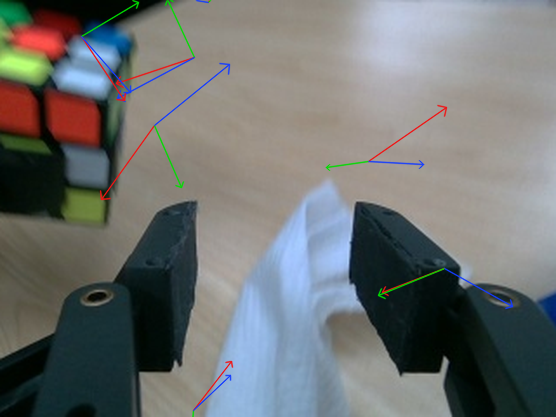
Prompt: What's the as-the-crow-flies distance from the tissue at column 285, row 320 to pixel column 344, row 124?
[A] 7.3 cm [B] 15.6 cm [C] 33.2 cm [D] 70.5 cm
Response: B

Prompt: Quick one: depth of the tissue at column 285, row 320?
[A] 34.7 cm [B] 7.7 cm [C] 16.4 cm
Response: C

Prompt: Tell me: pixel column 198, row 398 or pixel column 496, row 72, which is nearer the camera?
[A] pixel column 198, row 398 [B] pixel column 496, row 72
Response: A

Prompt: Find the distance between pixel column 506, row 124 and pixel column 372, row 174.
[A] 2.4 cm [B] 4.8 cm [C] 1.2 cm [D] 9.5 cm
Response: D

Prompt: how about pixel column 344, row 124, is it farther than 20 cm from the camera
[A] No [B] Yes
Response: B

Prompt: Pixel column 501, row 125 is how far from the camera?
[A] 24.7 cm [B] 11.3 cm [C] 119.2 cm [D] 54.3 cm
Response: A

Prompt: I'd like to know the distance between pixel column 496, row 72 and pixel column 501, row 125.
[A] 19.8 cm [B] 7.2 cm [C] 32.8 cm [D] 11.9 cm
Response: B

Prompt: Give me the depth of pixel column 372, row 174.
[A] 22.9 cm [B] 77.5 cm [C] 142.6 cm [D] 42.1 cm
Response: A

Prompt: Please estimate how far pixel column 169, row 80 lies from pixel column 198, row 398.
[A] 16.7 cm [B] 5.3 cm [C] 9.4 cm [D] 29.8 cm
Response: D

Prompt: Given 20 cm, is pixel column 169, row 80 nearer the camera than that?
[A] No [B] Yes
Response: A

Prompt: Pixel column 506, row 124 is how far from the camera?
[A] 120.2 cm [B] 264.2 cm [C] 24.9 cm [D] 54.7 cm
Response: C

